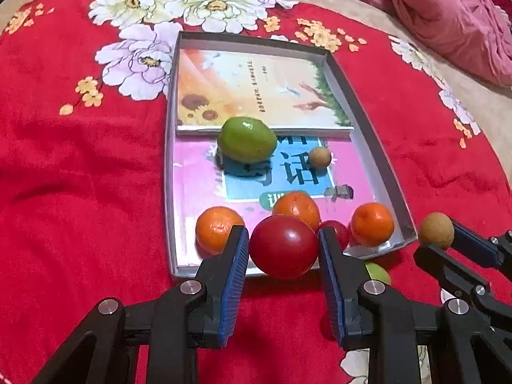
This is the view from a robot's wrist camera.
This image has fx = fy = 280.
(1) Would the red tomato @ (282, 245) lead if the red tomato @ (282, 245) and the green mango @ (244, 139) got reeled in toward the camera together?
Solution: Yes.
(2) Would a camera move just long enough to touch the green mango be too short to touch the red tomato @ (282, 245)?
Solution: No.
